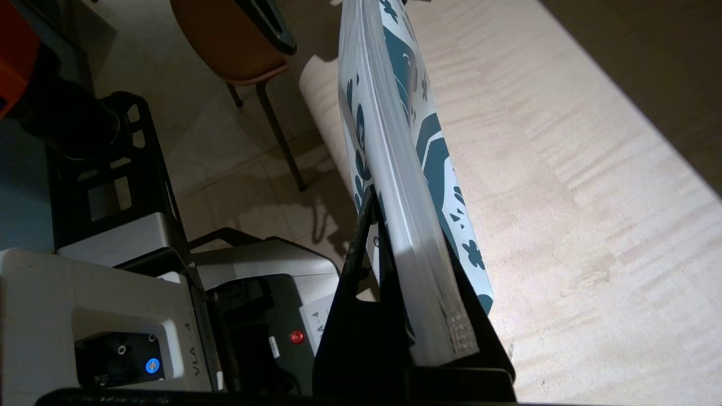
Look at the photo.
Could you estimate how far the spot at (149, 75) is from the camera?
Around 138.6 centimetres

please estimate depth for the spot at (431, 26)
Around 30.9 centimetres

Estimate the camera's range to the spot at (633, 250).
Around 22.7 centimetres

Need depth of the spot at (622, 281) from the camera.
Around 22.1 centimetres

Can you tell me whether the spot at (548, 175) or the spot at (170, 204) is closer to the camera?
The spot at (548, 175)

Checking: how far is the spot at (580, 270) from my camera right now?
Around 22.6 centimetres

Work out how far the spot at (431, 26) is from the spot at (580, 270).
Around 22.4 centimetres

